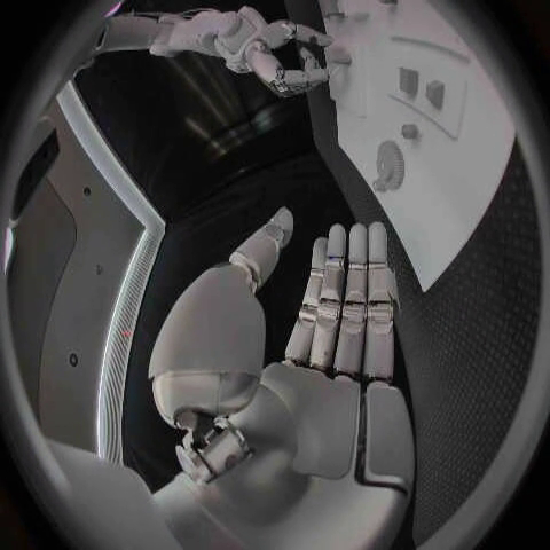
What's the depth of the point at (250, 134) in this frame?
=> About 129.1 centimeters.
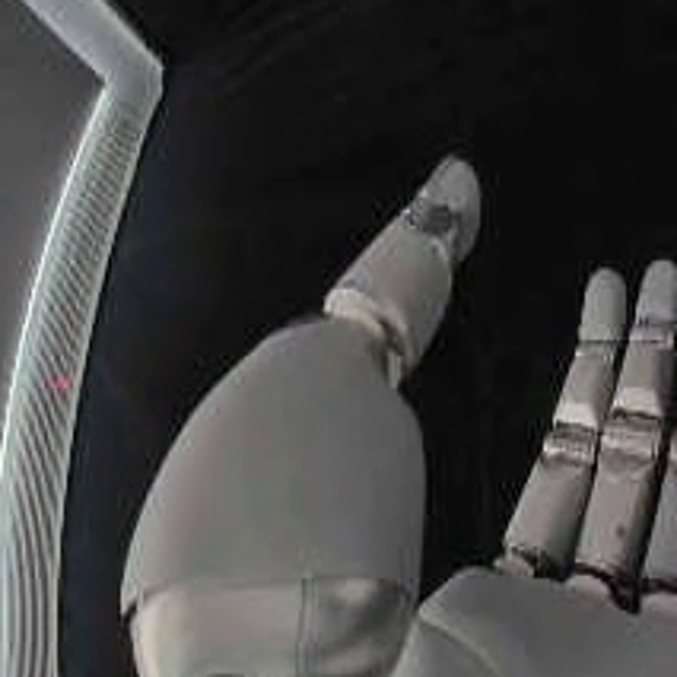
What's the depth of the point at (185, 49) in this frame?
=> About 232.3 centimeters.
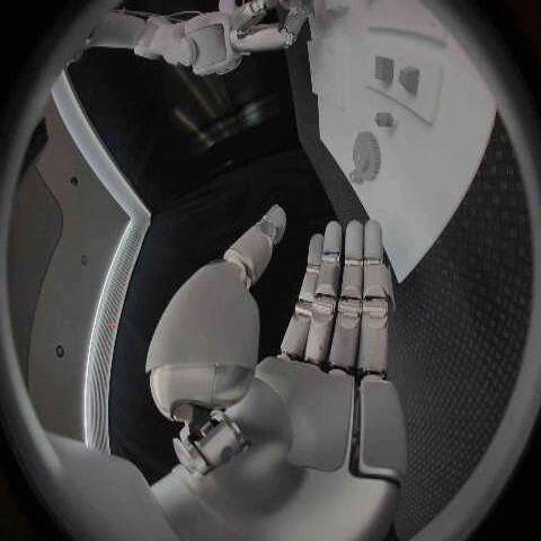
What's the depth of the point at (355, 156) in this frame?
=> About 19.1 centimeters.
